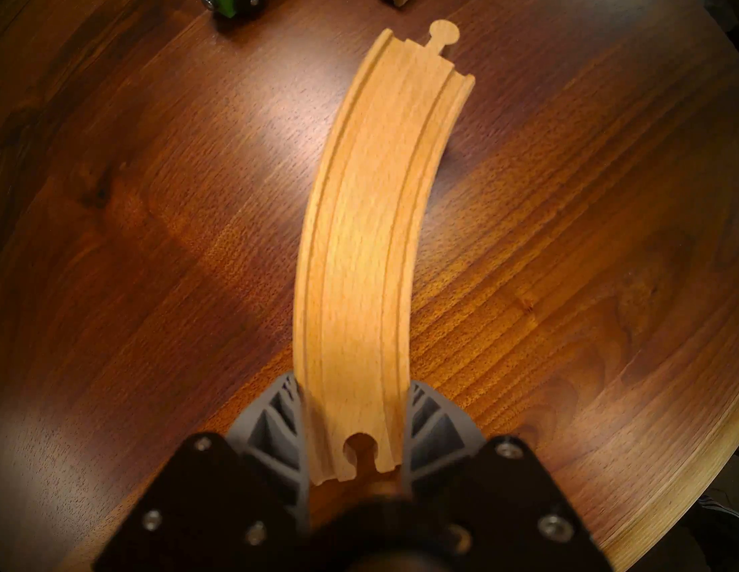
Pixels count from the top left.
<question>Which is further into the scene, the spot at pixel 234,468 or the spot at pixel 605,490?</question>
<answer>The spot at pixel 605,490</answer>
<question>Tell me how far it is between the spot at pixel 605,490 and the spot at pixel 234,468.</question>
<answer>Approximately 7.7 inches</answer>
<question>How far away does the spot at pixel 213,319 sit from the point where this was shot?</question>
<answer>Approximately 6.0 inches</answer>
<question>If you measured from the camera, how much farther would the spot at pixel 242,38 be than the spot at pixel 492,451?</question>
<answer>Approximately 3.0 inches</answer>
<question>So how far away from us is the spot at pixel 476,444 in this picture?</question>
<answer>Approximately 3.2 inches</answer>
